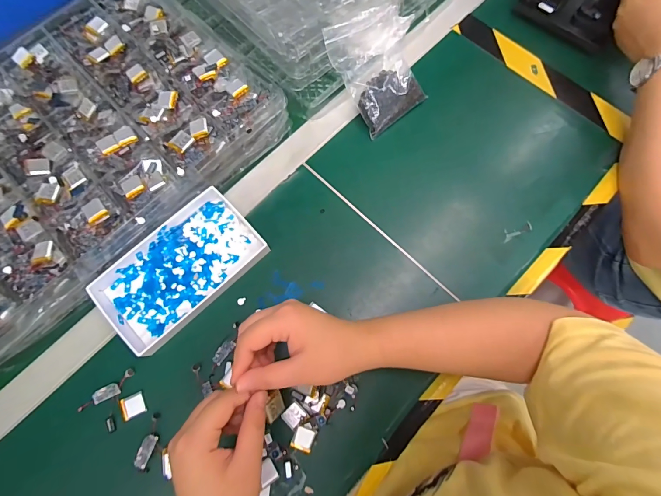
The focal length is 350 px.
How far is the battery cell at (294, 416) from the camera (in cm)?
35.6
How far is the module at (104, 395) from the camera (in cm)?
36.8
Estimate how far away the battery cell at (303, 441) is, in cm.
34.9
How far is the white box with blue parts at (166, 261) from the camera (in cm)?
39.6
